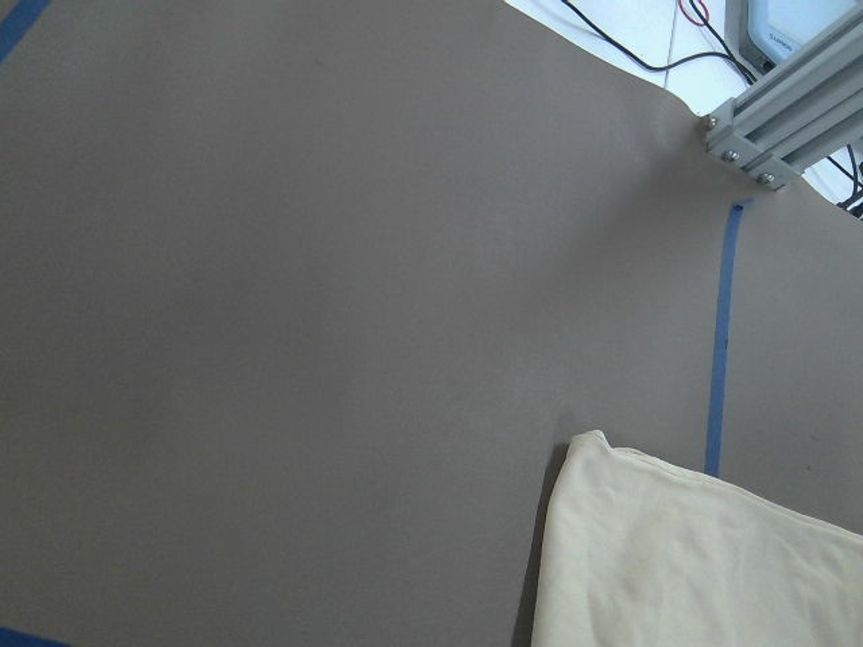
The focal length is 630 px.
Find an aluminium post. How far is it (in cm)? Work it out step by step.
Pixel: (782, 121)
Endpoints: (776, 66), (837, 148)
Apparent size = √((837 − 776)² + (148 − 66)²) = 102 px
Physical size ≈ 6.6 cm
Depth = focal length × physical size ÷ apparent size = 630 × 6.6 ÷ 102 = 40.8 cm
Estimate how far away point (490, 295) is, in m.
0.32
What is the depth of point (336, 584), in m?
0.25
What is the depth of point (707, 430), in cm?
35.2
